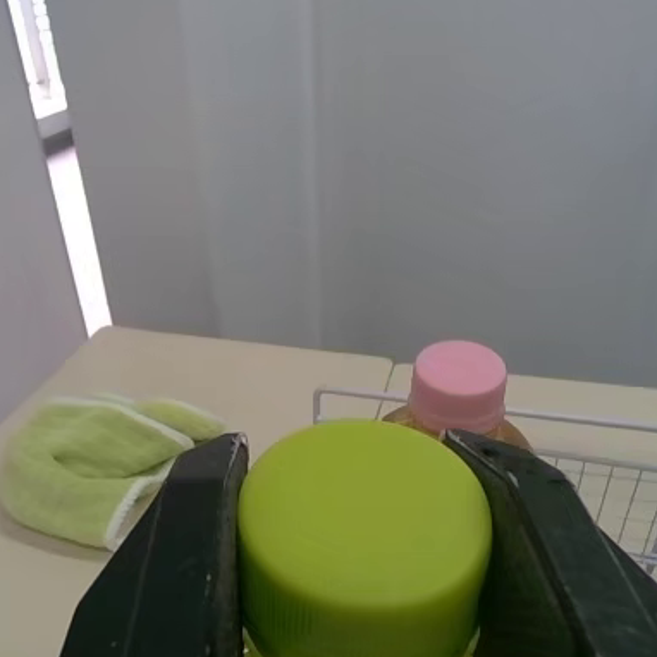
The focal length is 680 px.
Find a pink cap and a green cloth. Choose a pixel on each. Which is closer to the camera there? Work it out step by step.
Pink cap: at (460, 377), depth ~ 20.7 cm
Green cloth: at (88, 456), depth ~ 57.7 cm
Depths: 20.7 < 57.7
Answer: pink cap
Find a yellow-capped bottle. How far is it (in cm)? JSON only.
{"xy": [363, 520], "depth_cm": 7.8}
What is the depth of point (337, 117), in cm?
89.4
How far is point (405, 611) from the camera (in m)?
0.070
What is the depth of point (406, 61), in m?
0.836
